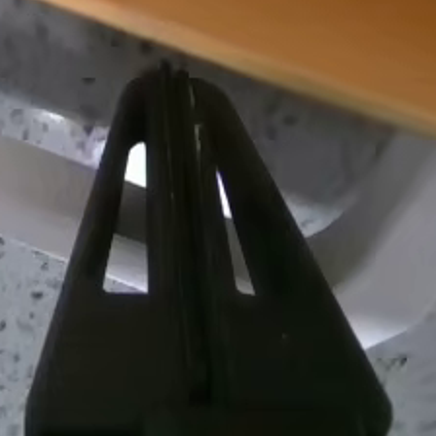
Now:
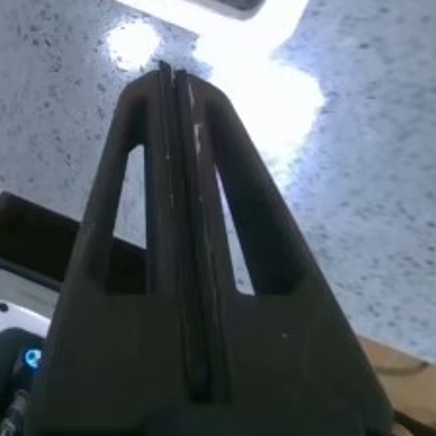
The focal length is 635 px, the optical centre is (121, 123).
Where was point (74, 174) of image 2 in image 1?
out of view
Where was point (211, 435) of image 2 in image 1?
on the gripper
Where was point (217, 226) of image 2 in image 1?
on the gripper
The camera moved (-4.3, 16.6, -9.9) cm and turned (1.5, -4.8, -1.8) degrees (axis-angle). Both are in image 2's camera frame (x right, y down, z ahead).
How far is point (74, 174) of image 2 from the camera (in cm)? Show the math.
Match in image 1: out of view, so can't triangulate
Estimated depth ≈ 33.3 cm
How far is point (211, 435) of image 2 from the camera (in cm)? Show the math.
Match in image 1: it moves with the camera, so can't triangulate
Estimated depth ≈ 5.7 cm
